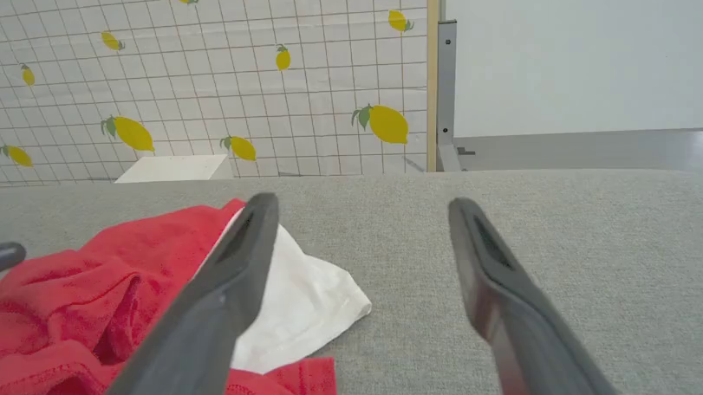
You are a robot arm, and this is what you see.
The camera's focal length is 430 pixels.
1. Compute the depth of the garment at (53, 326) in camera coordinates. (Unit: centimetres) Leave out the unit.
20.1
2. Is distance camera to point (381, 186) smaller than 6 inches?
No.
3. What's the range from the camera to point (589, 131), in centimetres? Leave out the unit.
106.5
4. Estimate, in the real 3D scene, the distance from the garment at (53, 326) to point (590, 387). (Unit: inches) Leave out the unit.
8.9
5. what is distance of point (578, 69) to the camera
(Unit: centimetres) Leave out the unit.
98.1
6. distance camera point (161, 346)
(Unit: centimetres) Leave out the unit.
7.0
